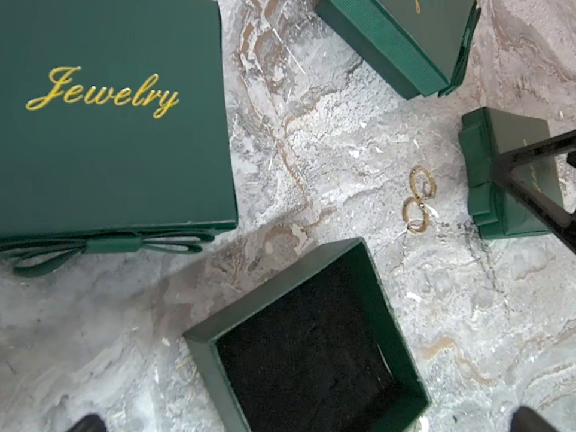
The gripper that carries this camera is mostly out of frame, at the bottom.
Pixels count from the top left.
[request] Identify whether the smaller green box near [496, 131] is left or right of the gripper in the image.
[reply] right
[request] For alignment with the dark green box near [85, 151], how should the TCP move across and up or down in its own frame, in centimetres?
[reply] 6.7 centimetres to the left, 4.5 centimetres up
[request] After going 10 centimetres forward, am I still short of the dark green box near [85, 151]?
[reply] no
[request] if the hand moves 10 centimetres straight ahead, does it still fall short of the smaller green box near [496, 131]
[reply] yes
